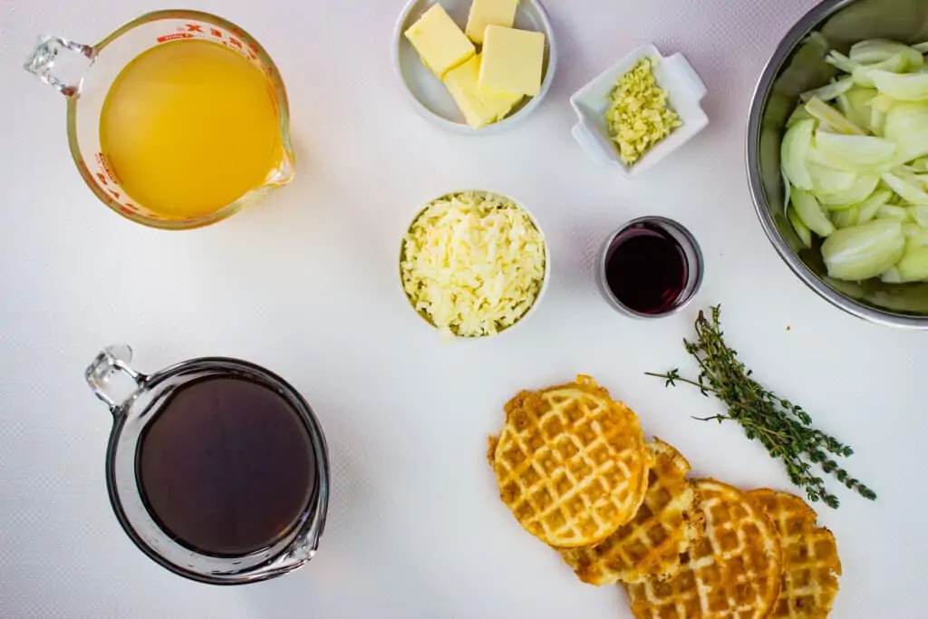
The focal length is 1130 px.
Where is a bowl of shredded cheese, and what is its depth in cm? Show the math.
Location: (474, 265)
Edge pixels: (400, 261), (548, 266)
Span in pixels = sqrt((548 - 400)^2 + (266 - 261)^2) = 148 px
Actual span ≈ 8.8 cm
Depth = focal length * actual span / span in pixels = 1130 * 8.8 / 148 = 67.2 cm
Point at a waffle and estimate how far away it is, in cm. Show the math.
Location: (570, 464)
Edge pixels: (549, 388), (592, 544)
Span in pixels = sqrt((592 - 549)^2 + (544 - 388)^2) = 162 px
Actual span ≈ 9.8 cm
Depth = focal length * actual span / span in pixels = 1130 * 9.8 / 162 = 68.4 cm
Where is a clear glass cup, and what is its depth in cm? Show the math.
Location: (101, 73)
Edge pixels: (25, 66), (291, 144)
Span in pixels = sqrt((291 - 25)^2 + (144 - 66)^2) = 277 px
Actual span ≈ 15.7 cm
Depth = focal length * actual span / span in pixels = 1130 * 15.7 / 277 = 64.0 cm
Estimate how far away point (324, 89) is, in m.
0.712
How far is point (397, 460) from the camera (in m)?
0.711
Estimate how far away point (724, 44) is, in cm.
70.9
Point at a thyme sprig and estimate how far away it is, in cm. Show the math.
Location: (765, 415)
Edge pixels: (683, 341), (874, 498)
Span in pixels = sqrt((874 - 683)^2 + (498 - 341)^2) = 247 px
Actual span ≈ 15.3 cm
Depth = focal length * actual span / span in pixels = 1130 * 15.3 / 247 = 70.0 cm
